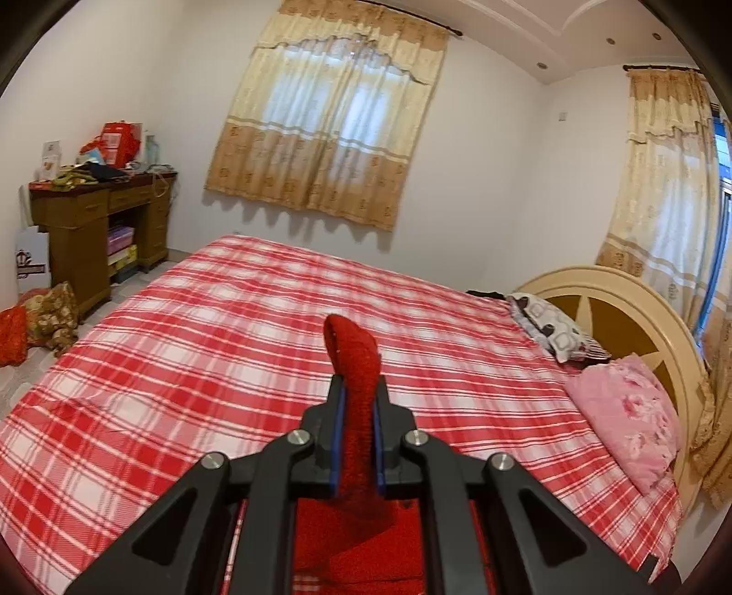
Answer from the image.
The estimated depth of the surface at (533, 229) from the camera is 158.6 cm.
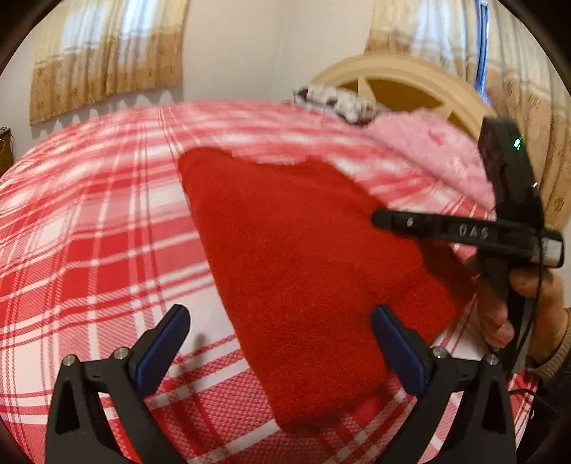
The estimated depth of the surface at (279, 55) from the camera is 142.8 cm.
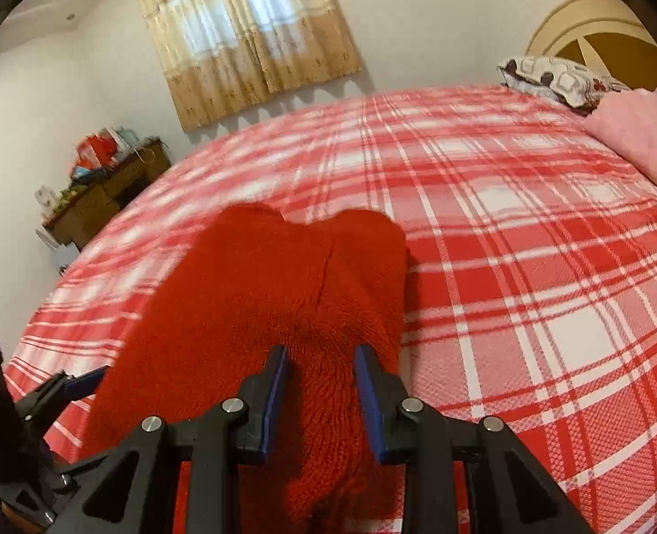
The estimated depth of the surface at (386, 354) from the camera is 12.5 cm.
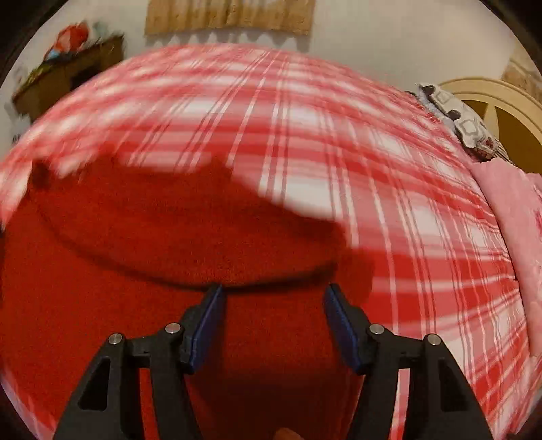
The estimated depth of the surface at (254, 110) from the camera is 28.9 cm.
